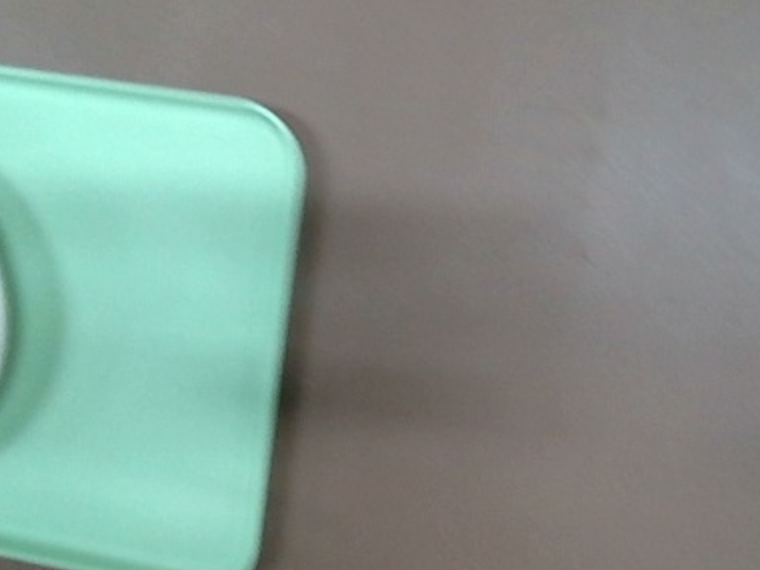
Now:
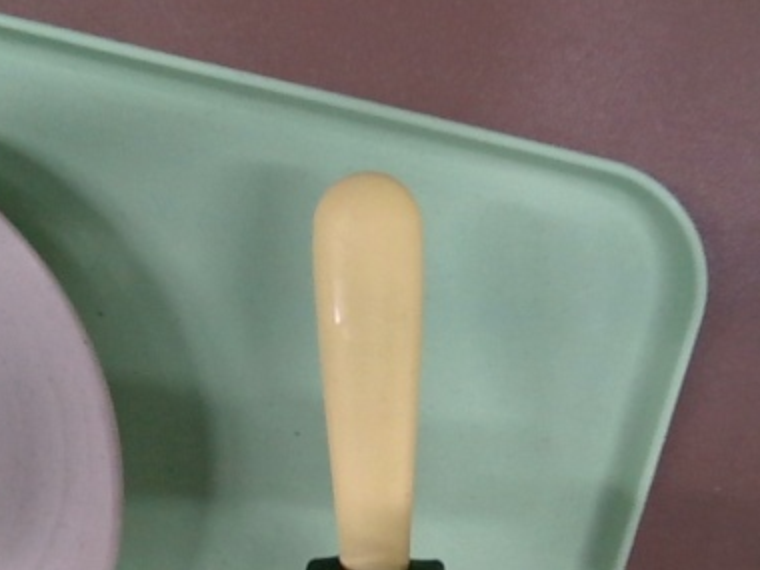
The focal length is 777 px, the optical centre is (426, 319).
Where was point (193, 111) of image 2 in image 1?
[41, 99]
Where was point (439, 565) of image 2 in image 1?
on the gripper
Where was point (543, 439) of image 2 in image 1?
[239, 262]
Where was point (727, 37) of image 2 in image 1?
[307, 29]
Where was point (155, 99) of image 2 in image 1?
[22, 95]
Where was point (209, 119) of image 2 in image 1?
[50, 103]
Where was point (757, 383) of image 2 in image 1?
[354, 220]
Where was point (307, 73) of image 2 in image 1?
[96, 73]
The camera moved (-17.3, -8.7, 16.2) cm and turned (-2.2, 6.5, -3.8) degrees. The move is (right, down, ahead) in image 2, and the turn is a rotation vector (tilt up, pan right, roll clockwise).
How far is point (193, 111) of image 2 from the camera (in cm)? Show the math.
Match in image 1: (41, 99)
Lens distortion: small
Without the rotation = (41, 99) rotated by (2.2, -6.5, 3.8) degrees = (-64, 20)
Shift in x = -64 - 193 = -257 px
Pixels from centre = -64 - 426 = -490 px
Depth = (focal length × move right - pixels from centre × move ahead) / shift = (777 × (-17.3) - (-490) × 16.2) / (-257) = (-13442.1 - (-7938)) / (-257) = -5504.1 / (-257) = 21.4 cm
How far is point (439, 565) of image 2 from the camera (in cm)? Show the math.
Match in image 1: it moves with the camera, so can't triangulate
Estimated depth ≈ 15.6 cm
